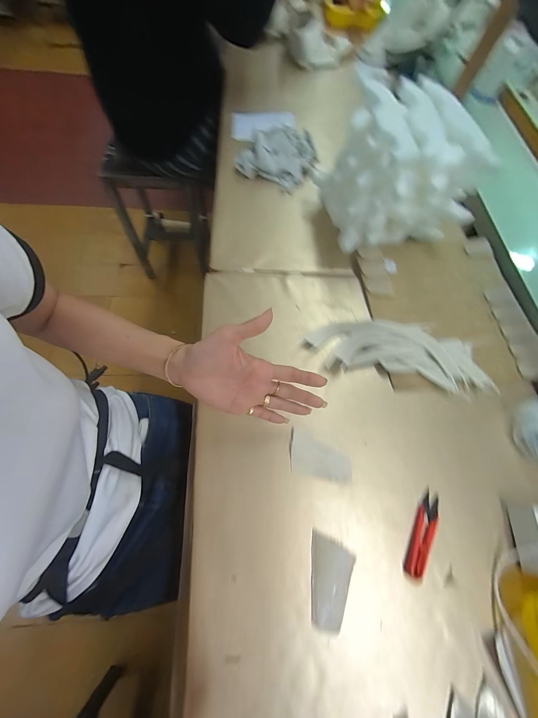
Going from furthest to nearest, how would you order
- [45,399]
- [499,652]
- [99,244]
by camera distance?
1. [99,244]
2. [499,652]
3. [45,399]

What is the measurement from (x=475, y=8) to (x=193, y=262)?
120.9 cm

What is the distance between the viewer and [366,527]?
331 mm

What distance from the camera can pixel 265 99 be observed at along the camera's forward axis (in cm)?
77.1

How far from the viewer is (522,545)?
0.322 m

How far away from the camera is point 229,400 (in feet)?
0.984

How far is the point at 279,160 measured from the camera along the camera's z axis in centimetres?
57.7

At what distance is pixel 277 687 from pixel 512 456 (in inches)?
15.72

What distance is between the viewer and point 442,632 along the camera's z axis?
0.982 ft

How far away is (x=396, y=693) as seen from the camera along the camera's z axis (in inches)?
11.03

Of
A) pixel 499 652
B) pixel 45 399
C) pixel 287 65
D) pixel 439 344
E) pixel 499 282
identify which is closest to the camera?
pixel 45 399

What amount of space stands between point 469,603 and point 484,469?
0.517ft

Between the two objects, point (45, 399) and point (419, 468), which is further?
point (419, 468)

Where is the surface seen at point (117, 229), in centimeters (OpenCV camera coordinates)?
(-76.4, -65.3, 134.5)

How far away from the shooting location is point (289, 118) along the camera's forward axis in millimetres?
622

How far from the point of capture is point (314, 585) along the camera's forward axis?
30.8cm

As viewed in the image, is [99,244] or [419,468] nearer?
[419,468]

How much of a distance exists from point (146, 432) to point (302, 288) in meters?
0.354

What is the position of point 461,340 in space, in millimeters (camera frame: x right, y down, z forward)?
(316, -30, 437)

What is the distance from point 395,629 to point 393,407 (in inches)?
10.08

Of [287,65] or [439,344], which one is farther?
[287,65]

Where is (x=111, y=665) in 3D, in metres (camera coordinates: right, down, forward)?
(-0.444, 0.861, 0.750)

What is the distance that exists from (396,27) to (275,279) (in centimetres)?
98.5
